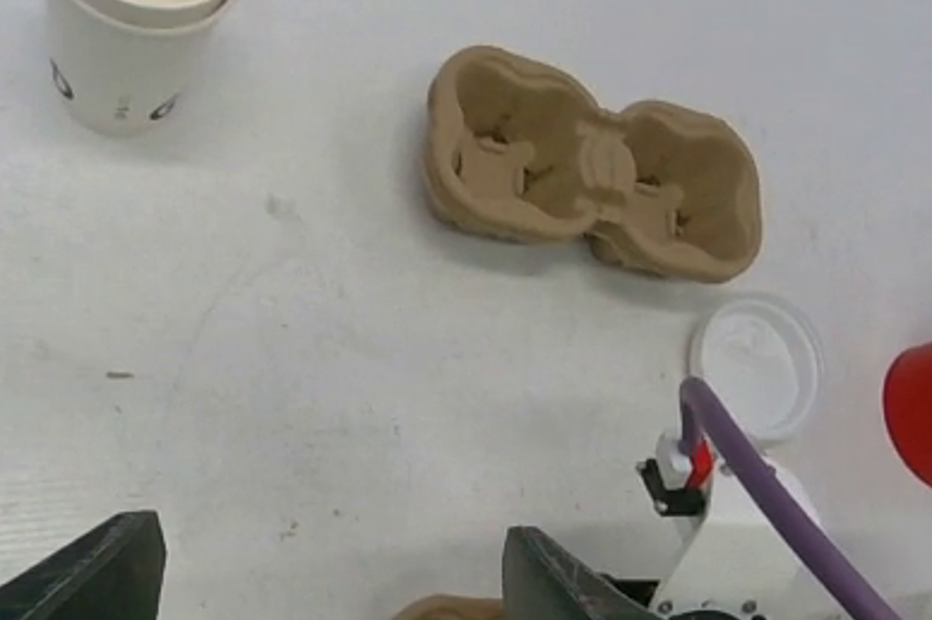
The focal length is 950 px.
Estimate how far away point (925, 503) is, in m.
0.631
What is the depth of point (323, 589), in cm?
47.4
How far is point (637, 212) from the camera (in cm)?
57.6
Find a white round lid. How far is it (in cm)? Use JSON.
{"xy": [757, 354], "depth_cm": 59.6}
